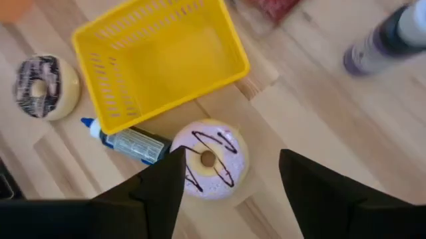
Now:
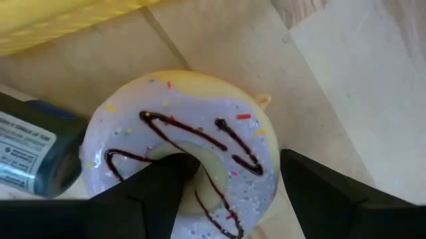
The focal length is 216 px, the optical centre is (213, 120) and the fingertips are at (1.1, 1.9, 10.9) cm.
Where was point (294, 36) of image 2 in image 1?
[252, 103]
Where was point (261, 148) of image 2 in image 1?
[235, 143]
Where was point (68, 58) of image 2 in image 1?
[166, 118]
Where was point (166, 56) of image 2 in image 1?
[201, 114]
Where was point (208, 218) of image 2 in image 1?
[218, 175]
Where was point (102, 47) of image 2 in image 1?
[179, 113]
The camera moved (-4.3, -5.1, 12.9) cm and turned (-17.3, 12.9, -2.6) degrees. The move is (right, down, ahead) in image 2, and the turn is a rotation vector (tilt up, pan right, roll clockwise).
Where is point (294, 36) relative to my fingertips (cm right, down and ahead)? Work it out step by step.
Match in image 1: (252, 103)
Lens distortion: small
With the camera's turn undone = (252, 103) rotated by (17.3, -12.9, 2.6) degrees = (206, 35)
Shift in x = 206 - 294 = -88 px
Pixels from centre = 206 - 213 = -7 px
Depth = (focal length · move right - pixels from centre · move ahead) / shift = (216 · (-4.3) - (-7) · 12.9) / (-88) = (-928.8 - (-90.3)) / (-88) = -838.5 / (-88) = 9.5 cm
Right of the camera = (x - centre x) · depth / focal length = (294 - 213) · 9.5 / 216 = 3.6 cm
Down from the camera = (y - centre y) · depth / focal length = (36 - 120) · 9.5 / 216 = -3.7 cm
From the fingertips = (right, down, depth) - fingertips = (3.6, -3.7, 9.5) - (1.1, 1.9, 10.9) = (2.5, -5.6, -1.4) cm
Would closing now pinch that exact spot? no
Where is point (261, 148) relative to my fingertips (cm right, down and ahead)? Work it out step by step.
Match in image 1: (235, 143)
Lens distortion: small
With the camera's turn undone = (235, 143) rotated by (17.3, -12.9, 2.6) degrees = (186, 77)
Shift in x = 186 - 261 = -75 px
Pixels from centre = 186 - 213 = -27 px
Depth = (focal length · move right - pixels from centre · move ahead) / shift = (216 · (-4.3) - (-27) · 12.9) / (-75) = (-928.8 - (-348.3)) / (-75) = -580.5 / (-75) = 7.7 cm
Right of the camera = (x - centre x) · depth / focal length = (261 - 213) · 7.7 / 216 = 1.7 cm
Down from the camera = (y - centre y) · depth / focal length = (148 - 120) · 7.7 / 216 = 1.0 cm
From the fingertips = (right, down, depth) - fingertips = (1.7, 1.0, 7.7) - (1.1, 1.9, 10.9) = (0.6, -0.9, -3.2) cm
Would closing now pinch that exact spot? no
